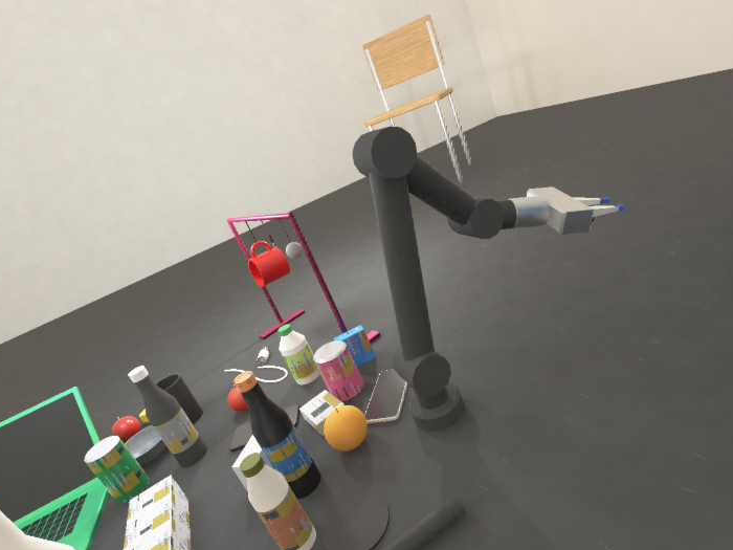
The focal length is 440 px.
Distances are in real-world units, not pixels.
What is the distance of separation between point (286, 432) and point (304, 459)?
6.3 centimetres

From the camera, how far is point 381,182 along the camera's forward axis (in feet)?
2.103

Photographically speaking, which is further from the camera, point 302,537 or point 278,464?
point 278,464

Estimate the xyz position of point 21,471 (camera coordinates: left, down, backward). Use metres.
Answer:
(0.745, 0.426, -0.998)

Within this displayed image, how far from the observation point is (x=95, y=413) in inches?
54.53

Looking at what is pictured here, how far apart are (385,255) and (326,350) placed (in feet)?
1.086

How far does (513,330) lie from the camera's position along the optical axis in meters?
0.926

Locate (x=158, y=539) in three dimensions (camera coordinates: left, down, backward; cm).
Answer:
(31.4, 40.0, -69.2)

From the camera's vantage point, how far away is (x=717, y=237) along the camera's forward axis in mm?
939

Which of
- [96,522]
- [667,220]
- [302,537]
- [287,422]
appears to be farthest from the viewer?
[667,220]

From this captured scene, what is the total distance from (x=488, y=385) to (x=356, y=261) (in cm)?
102.2

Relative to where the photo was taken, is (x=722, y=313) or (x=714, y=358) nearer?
(x=714, y=358)

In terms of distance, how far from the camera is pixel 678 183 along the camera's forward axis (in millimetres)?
1263

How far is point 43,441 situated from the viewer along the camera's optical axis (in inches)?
39.94

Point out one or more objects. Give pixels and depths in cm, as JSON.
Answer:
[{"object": "bottle", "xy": [169, 420], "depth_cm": 90.8}, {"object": "bowl", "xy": [145, 444], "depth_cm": 107.2}]

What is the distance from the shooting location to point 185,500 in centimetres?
83.5

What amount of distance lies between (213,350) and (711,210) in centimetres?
149.3

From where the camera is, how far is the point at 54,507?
98.2cm
